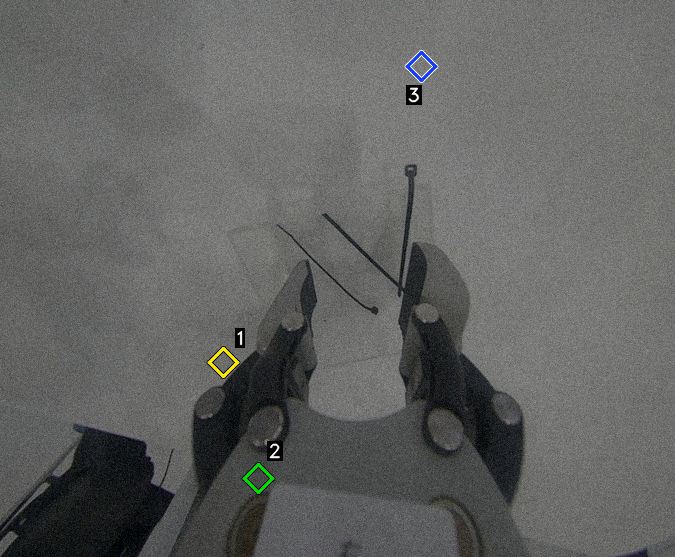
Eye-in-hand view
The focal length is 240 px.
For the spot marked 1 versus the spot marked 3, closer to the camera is the spot marked 3.
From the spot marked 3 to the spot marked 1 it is 235 millimeters.
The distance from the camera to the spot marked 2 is 54 millimeters.
